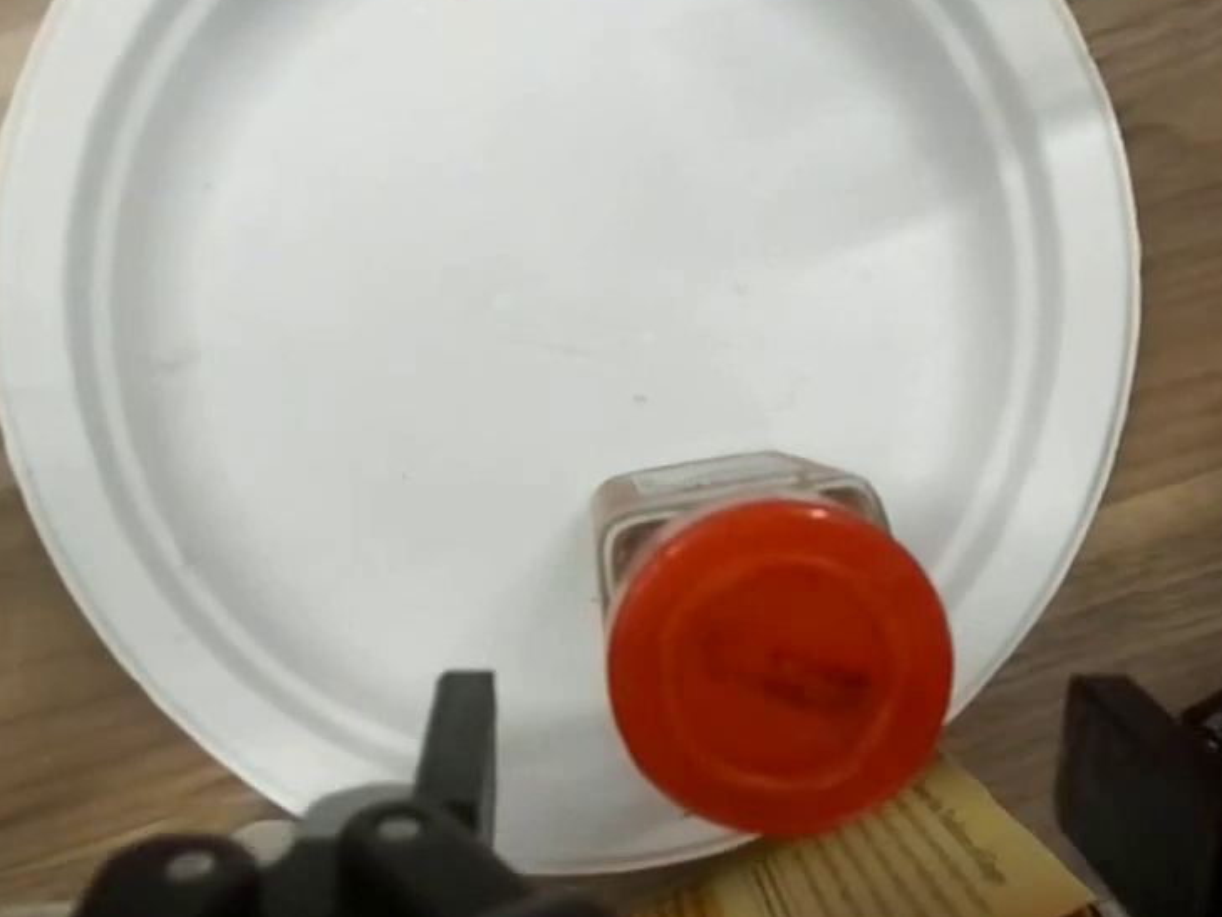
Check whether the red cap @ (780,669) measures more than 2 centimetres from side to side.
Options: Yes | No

Yes

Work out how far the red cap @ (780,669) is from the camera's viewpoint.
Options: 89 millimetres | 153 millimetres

153 millimetres

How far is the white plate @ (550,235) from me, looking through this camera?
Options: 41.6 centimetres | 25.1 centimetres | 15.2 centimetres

25.1 centimetres

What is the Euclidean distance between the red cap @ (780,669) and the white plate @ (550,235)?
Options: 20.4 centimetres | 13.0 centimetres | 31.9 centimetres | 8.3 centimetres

13.0 centimetres

